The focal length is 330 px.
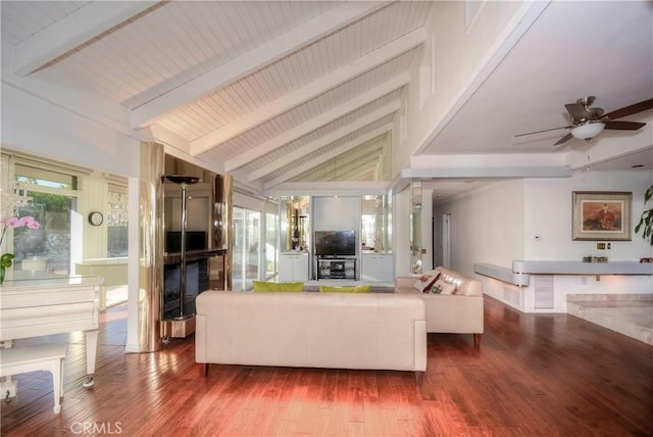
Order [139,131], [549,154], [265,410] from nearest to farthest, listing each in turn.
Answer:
[265,410]
[139,131]
[549,154]

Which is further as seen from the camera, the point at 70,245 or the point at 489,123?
the point at 70,245

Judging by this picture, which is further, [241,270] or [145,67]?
[241,270]

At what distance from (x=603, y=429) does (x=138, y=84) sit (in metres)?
4.79

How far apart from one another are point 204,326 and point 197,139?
299cm

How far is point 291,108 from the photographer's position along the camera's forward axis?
4.87 m

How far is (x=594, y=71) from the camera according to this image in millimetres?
2752

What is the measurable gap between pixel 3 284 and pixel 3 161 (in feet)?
10.6

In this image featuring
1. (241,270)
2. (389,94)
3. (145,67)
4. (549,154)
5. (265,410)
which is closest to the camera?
(265,410)

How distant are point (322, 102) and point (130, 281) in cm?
383

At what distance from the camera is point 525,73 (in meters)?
2.72

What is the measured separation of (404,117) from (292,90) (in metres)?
3.01

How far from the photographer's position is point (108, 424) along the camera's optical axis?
7.75ft

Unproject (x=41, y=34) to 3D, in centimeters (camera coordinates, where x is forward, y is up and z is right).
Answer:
(236, 131, -203)

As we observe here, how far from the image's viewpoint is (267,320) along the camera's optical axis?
9.96 ft

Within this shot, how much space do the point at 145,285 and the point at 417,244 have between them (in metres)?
5.04

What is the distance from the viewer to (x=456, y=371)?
3268 mm

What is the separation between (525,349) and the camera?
3865 mm

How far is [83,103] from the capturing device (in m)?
3.05

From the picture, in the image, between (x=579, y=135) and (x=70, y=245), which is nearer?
(x=579, y=135)

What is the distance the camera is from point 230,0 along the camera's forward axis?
277 centimetres

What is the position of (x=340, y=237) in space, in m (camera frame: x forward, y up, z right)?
(8.85, -0.50, 0.37)

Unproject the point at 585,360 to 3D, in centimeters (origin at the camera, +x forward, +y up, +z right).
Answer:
(354, -152, 277)
